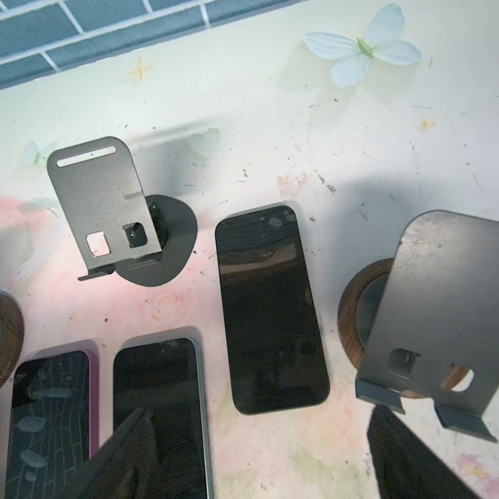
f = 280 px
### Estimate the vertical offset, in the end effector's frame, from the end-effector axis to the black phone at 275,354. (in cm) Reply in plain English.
The up/down move of the end effector in its own frame that lines it up with the black phone at 275,354 is 6.7 cm down.

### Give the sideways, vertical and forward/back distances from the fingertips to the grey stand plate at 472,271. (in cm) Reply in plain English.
Approximately 10.8 cm to the right, 2.1 cm up and 5.9 cm forward.

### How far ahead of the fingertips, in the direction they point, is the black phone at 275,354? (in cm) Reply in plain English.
It's 9.8 cm.

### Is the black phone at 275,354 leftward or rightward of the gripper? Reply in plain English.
Hmm, right.

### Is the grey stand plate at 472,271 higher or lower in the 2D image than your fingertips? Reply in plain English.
The grey stand plate at 472,271 is higher in the 2D image.

